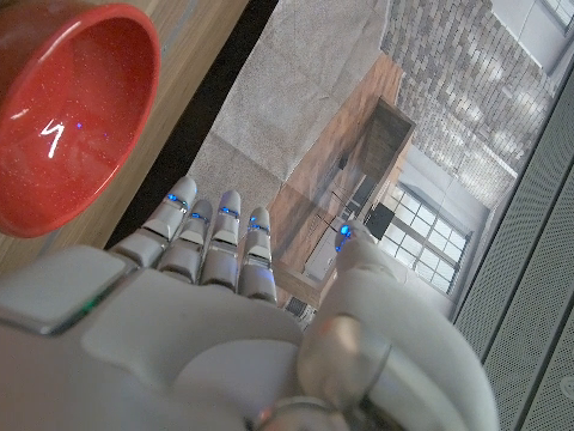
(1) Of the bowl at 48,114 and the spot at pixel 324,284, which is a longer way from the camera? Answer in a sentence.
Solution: The spot at pixel 324,284 is further.
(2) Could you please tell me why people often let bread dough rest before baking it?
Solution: Resting gives the yeast time to make gas, so the dough rises and the bread turns out lighter.
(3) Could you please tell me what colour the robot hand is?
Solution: White and silver-grey
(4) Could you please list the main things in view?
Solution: Robot hand, red bowl, wooden surface, picture of a room, grey perforated panel
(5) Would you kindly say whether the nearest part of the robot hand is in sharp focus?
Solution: No, the nearest part of the hand looks soft and blurry.
